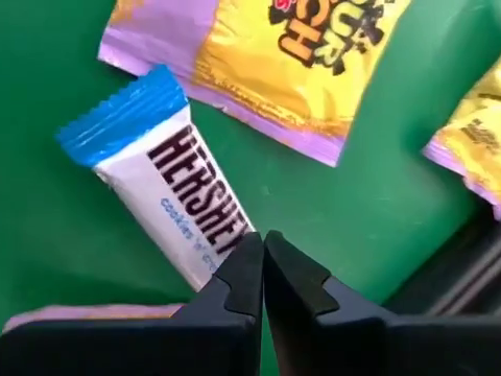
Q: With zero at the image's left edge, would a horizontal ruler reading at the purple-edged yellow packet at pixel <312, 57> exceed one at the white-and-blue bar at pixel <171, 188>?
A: Yes.
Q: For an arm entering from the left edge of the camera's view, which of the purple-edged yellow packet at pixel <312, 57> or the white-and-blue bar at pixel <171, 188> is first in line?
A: The white-and-blue bar.
